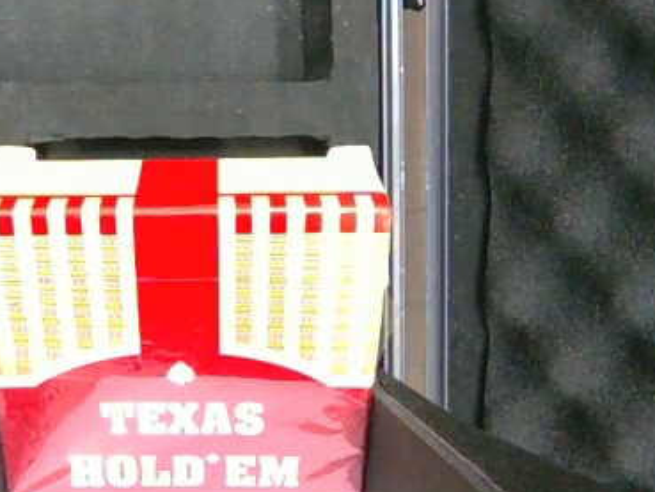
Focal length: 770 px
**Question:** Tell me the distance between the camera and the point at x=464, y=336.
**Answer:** 18.3 cm

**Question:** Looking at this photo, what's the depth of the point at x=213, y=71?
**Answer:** 18.0 cm

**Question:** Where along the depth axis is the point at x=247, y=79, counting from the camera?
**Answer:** 18.3 cm

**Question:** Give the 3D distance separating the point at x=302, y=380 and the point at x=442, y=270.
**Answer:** 6.2 cm

